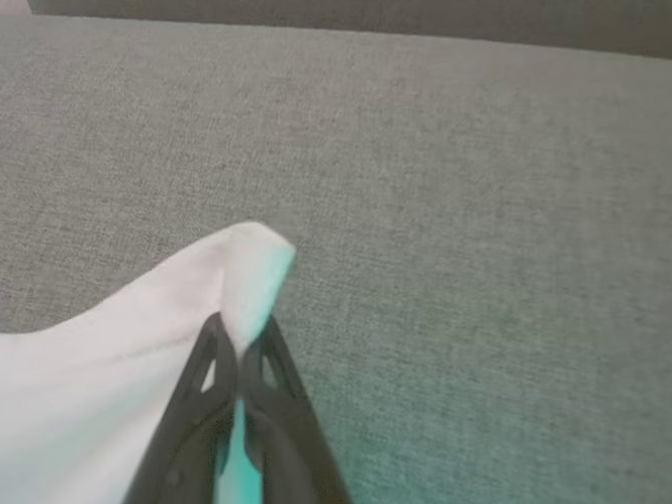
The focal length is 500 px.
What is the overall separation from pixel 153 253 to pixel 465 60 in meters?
0.13

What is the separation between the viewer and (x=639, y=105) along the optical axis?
18.5 centimetres

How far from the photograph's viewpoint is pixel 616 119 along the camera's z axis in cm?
18.1

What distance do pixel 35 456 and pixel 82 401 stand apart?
0.02 metres

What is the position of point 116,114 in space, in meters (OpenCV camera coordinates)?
(-0.081, -0.052, 0.176)

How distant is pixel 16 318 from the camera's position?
0.438ft

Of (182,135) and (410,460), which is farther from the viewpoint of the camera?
(182,135)

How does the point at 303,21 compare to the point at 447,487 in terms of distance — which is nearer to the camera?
the point at 447,487

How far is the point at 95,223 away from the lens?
0.15m

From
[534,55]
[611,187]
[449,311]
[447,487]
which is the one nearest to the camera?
[447,487]

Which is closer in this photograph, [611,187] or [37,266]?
[37,266]

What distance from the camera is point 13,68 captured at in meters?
0.19

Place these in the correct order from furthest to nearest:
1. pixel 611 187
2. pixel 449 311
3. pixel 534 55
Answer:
pixel 534 55 → pixel 611 187 → pixel 449 311

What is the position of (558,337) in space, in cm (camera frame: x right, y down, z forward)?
(5.7, 2.3, 14.1)

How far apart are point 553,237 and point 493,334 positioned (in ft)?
0.12

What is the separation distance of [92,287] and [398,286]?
90 millimetres

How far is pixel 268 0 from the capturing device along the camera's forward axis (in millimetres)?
328

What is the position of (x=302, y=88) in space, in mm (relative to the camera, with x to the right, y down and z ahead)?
(-13, -59, 185)

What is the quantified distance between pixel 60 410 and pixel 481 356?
11.0 cm

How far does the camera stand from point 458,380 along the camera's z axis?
134 mm

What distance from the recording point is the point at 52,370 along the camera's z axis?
4.80 inches

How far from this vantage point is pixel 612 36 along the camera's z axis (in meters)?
0.33

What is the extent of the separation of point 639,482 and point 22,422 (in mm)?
150
